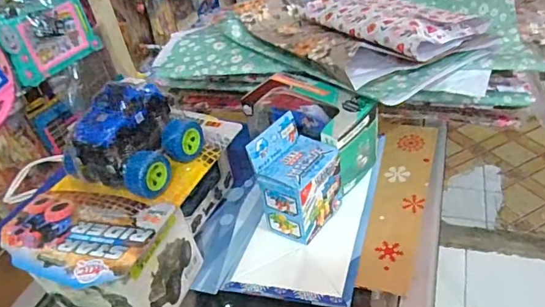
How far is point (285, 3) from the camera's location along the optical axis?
2.242 feet

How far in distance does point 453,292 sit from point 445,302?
47mm

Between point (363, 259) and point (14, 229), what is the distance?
31.0cm

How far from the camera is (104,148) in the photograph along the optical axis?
0.36 meters

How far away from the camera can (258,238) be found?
462mm

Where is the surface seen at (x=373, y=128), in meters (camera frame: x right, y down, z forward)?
(0.114, -0.028, 0.494)

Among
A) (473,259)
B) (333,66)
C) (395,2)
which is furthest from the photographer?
(473,259)

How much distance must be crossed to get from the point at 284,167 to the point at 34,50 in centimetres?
114.6

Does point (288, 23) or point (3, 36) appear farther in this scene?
point (3, 36)

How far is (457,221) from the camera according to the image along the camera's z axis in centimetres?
182.5

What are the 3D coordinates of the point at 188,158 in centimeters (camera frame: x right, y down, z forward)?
(-7.6, 0.5, 41.1)

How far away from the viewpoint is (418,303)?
1.243 feet

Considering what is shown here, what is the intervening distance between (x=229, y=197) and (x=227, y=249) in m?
0.08

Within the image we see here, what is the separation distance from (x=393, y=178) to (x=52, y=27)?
1203 mm

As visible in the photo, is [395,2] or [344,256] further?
[395,2]

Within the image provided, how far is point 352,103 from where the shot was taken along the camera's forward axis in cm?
47.3

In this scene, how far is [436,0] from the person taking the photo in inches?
27.31

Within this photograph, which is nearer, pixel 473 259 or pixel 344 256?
pixel 344 256

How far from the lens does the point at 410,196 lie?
47.8 centimetres

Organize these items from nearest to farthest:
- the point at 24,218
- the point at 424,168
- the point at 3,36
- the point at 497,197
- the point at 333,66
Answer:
the point at 24,218, the point at 333,66, the point at 424,168, the point at 3,36, the point at 497,197

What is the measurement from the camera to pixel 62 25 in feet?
4.49

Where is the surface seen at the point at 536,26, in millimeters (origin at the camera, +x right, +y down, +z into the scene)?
(392, -188, 648)

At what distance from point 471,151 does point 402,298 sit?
6.222ft
